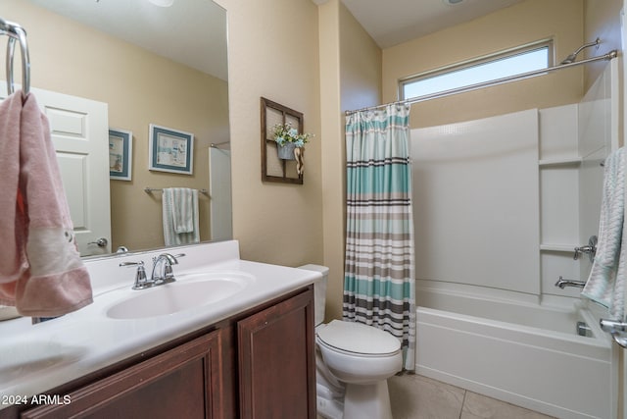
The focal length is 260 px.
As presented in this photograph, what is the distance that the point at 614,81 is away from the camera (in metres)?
1.24

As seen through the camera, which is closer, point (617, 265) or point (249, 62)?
point (617, 265)

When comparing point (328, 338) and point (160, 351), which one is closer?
point (160, 351)

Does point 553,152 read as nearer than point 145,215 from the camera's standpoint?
No

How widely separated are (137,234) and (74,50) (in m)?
0.66

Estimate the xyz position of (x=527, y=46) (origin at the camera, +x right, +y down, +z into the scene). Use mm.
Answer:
(1769, -1344, 2135)

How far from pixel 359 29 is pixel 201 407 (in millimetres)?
2700

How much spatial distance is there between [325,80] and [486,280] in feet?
6.98

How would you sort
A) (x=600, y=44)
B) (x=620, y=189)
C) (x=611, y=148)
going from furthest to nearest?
(x=600, y=44) > (x=611, y=148) > (x=620, y=189)

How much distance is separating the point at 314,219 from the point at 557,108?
2.06 meters

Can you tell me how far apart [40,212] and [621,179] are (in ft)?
5.92

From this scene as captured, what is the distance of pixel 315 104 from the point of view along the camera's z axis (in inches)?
79.0

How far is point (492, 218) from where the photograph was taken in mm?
2201

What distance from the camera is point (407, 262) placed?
70.9 inches

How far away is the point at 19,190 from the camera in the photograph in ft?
1.49

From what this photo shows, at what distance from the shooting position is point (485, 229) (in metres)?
2.23

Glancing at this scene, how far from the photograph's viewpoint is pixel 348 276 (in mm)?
1978

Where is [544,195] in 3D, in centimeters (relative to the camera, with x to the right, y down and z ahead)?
(182, -11, 204)

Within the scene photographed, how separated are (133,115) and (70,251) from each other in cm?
75

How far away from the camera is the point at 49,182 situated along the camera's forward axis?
0.47m

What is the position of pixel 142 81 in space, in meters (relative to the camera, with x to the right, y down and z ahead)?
(-0.69, -0.52, 1.05)

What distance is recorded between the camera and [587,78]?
1.81 meters

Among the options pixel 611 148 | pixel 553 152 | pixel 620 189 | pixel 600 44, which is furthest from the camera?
pixel 553 152
